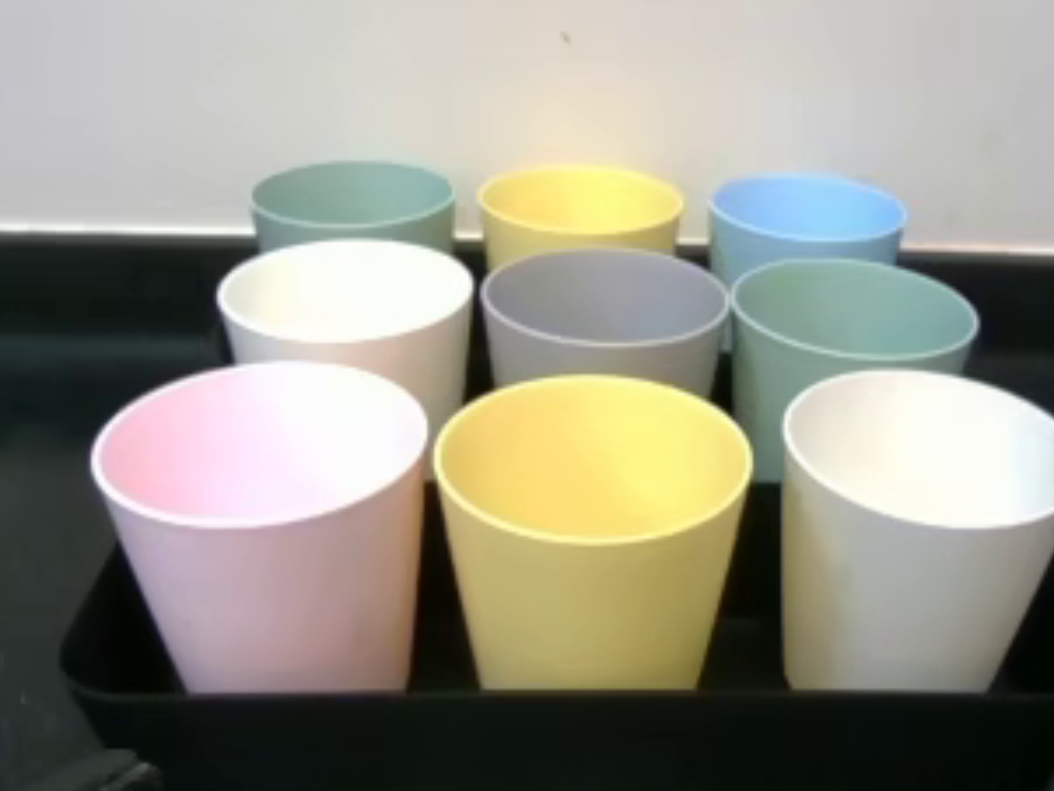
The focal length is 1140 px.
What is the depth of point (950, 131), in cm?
47.6
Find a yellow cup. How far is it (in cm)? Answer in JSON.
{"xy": [590, 463], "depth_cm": 30.1}
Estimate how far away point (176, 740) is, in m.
0.265
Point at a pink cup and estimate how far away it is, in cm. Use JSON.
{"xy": [257, 463], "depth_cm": 29.6}
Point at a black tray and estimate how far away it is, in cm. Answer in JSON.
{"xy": [442, 740], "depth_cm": 27.1}
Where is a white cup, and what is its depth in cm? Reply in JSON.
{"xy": [933, 481], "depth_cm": 31.1}
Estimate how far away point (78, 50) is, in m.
0.437
